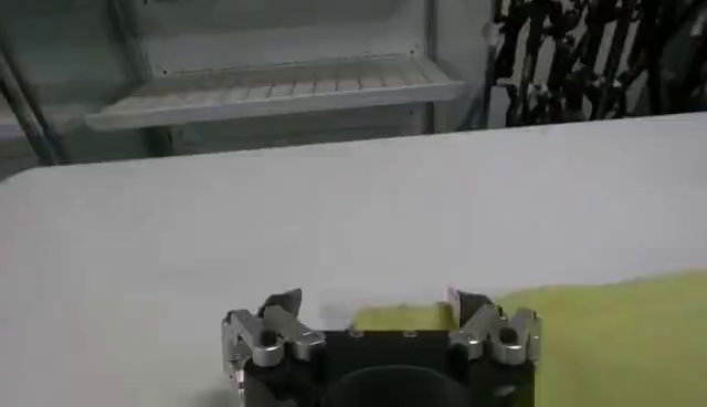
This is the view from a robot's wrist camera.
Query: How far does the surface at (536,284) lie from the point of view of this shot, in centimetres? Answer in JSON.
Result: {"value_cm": 23.8}
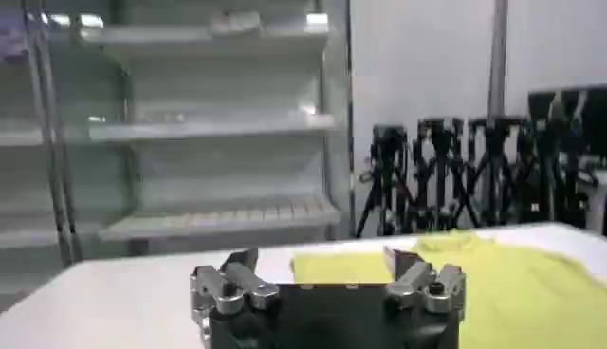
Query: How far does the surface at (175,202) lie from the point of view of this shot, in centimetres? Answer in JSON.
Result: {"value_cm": 147.0}
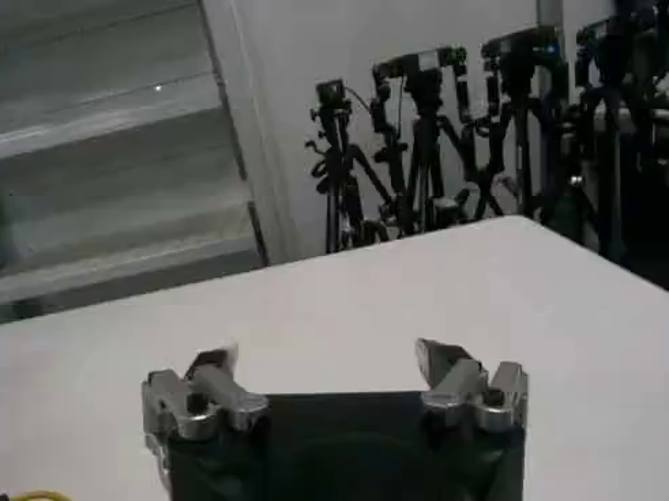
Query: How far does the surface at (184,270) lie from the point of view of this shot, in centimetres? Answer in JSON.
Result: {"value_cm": 149.4}
